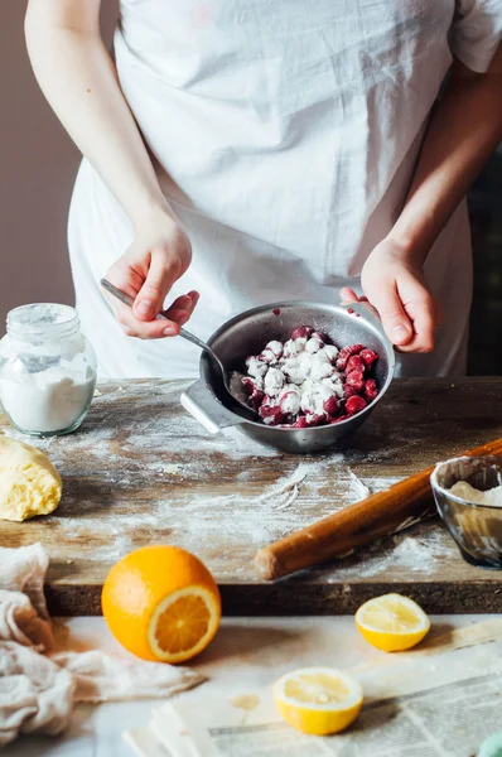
What's the depth to the metal spoon? (in centimetres) Roughly is fine. Return JSON. Answer: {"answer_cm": 115}
